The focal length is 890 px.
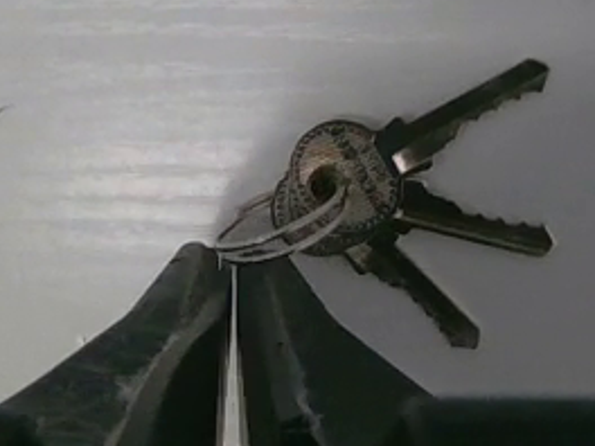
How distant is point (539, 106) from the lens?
0.460 ft

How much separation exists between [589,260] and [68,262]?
0.303ft

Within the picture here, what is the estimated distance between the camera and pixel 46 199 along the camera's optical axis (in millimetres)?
162

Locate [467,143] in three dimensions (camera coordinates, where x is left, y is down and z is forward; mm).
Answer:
(-27, -13, 144)

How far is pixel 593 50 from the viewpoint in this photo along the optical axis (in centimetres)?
13.6

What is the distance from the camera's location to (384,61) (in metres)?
0.14

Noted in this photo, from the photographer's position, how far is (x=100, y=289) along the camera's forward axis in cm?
16.6

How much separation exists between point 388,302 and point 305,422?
8.2 cm

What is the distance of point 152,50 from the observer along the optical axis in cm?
14.8

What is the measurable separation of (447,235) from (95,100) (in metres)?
0.07

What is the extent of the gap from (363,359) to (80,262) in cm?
8.6

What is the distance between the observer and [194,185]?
0.15 metres

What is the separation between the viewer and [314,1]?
0.460ft

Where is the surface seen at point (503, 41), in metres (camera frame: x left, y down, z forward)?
(-0.032, -0.028, 0.137)

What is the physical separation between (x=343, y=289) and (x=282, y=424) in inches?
3.24

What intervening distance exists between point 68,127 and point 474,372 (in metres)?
0.08

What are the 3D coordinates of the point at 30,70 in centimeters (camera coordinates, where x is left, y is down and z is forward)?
(4.7, -2.7, 15.3)

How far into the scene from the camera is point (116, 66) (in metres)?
0.15

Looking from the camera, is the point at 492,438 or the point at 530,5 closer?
the point at 492,438
